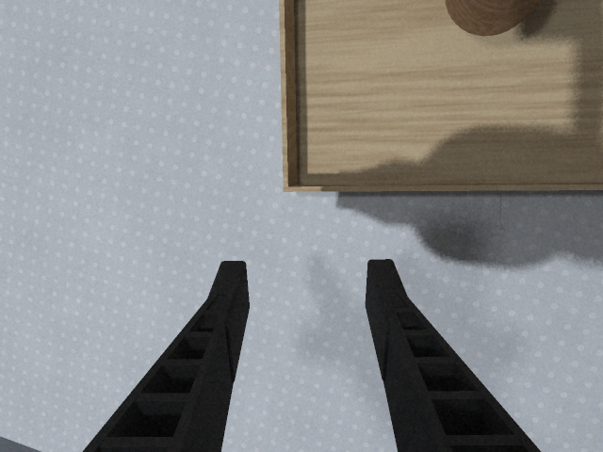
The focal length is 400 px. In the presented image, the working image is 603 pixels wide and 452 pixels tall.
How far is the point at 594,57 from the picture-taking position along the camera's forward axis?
0.660 ft

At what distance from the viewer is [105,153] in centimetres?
26.6

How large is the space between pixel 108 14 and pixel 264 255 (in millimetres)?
181

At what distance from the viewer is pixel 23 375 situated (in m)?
0.31

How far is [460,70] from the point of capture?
0.703 feet

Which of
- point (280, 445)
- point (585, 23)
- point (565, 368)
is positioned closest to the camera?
point (585, 23)

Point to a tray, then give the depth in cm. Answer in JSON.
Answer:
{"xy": [439, 98], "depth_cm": 21.8}

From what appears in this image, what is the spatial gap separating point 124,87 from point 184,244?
10.8cm

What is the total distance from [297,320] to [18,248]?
211 millimetres

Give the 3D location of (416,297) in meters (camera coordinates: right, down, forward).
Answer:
(0.069, 0.042, 0.239)

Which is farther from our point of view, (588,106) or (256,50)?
(256,50)

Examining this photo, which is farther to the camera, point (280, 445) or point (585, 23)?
point (280, 445)

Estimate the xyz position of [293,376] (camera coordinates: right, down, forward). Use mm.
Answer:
(-5, 98, 262)

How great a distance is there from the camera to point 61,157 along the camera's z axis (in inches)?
10.76

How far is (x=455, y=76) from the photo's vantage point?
0.21 m

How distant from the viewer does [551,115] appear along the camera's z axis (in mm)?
209

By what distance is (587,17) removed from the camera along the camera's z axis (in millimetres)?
199

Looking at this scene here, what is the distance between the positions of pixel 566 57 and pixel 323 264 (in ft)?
0.55
